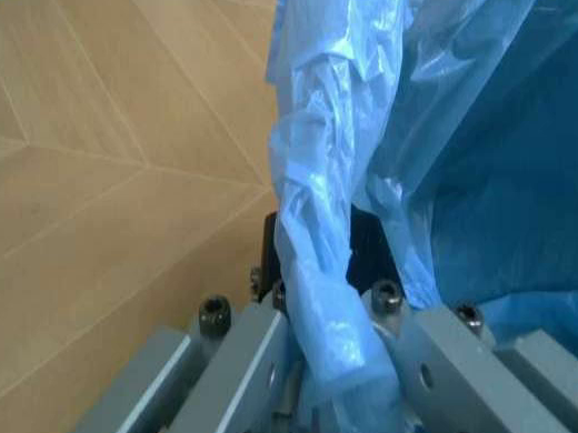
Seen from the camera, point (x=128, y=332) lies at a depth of 476 mm.
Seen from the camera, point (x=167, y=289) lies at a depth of 509 mm.
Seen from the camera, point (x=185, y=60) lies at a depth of 712 mm.
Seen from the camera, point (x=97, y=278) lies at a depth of 502 mm.
